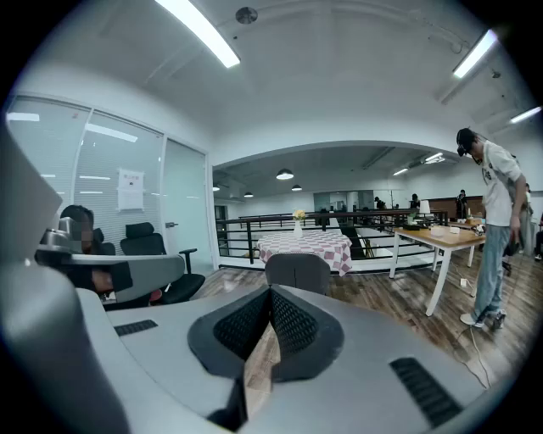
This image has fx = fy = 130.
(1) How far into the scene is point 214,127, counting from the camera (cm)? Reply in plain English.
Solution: From where the picture was taken, point 214,127 is about 233.3cm away.
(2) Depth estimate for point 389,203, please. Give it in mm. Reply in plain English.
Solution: The camera sees point 389,203 at a depth of 4489mm.
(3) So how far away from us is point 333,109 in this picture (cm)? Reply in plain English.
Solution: Measured from the camera, point 333,109 is 169.8cm away.
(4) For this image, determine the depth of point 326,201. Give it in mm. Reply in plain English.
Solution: From where the picture was taken, point 326,201 is about 5431mm away.
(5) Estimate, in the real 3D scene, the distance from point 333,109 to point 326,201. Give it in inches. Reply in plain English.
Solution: The estimated distance from point 326,201 to point 333,109 is 162.4in.
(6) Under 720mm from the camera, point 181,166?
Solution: No.
